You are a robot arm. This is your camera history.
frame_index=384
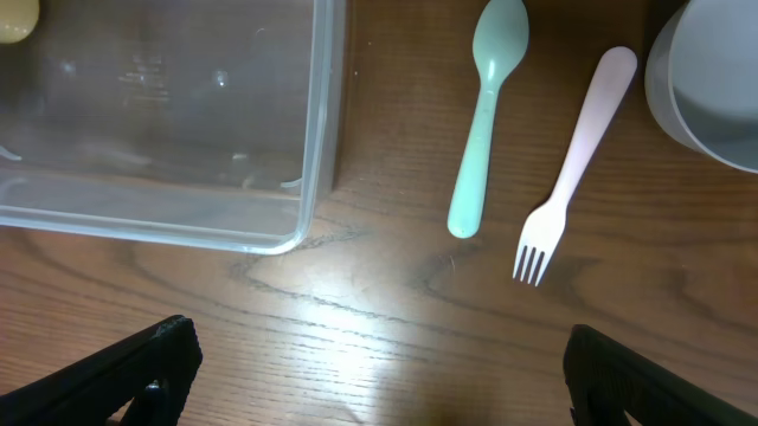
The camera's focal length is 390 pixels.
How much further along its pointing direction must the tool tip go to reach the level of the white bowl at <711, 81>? Roughly 17.6 cm.
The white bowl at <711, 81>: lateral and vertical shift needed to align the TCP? Right 20.5 cm; up 4.6 cm.
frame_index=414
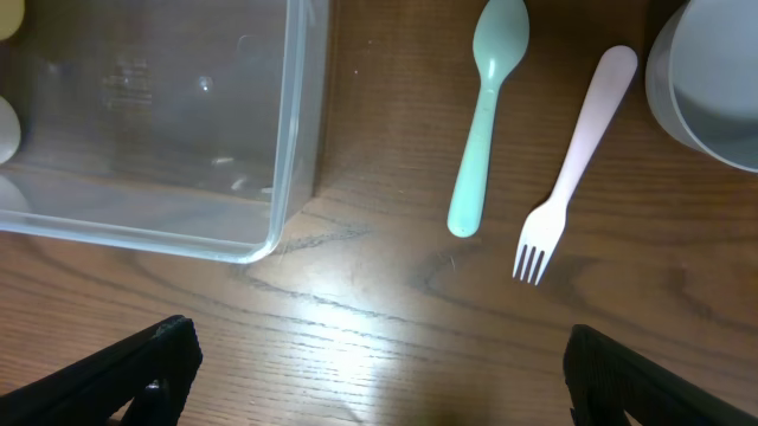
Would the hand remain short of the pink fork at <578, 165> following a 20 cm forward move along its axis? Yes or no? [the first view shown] No.
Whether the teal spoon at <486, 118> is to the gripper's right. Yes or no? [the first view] Yes.
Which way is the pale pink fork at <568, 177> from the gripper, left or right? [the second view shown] Right.
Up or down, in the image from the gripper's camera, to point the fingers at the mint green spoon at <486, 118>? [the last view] Up.
